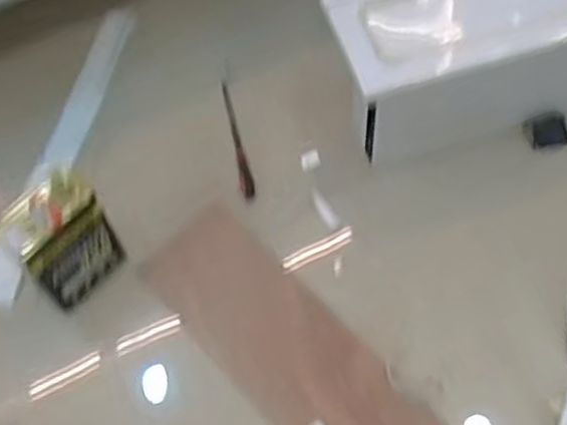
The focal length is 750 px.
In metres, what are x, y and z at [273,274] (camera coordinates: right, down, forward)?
(-0.019, 0.117, 1.423)

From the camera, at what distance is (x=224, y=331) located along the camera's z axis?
1389 mm

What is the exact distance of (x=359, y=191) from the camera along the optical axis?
57.26 inches

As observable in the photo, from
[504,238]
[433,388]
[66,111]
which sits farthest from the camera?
[66,111]

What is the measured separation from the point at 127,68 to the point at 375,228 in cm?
64.0

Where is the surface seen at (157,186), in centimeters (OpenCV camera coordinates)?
(-25.4, -5.1, 149.5)

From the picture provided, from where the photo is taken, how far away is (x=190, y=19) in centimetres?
163.2

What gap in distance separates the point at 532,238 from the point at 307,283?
1.404 ft

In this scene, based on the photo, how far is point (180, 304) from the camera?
1413 mm

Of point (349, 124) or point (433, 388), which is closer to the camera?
point (433, 388)

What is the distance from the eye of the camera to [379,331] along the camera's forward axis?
1324mm

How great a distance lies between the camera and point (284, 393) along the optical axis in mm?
1313

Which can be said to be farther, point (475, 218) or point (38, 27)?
point (38, 27)

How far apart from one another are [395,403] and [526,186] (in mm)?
509

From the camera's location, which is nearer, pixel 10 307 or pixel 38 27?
pixel 10 307

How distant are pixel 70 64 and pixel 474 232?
0.914m

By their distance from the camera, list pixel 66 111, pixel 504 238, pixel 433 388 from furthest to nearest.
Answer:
pixel 66 111, pixel 504 238, pixel 433 388

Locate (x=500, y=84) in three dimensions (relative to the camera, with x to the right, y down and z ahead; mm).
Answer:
(423, -250, 1474)

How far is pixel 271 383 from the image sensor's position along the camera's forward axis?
132.8cm

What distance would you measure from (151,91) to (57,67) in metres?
0.210

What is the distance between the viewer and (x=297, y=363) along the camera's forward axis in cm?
133.6

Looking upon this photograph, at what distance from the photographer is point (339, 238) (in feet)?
4.651

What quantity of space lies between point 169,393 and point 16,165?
0.566 metres
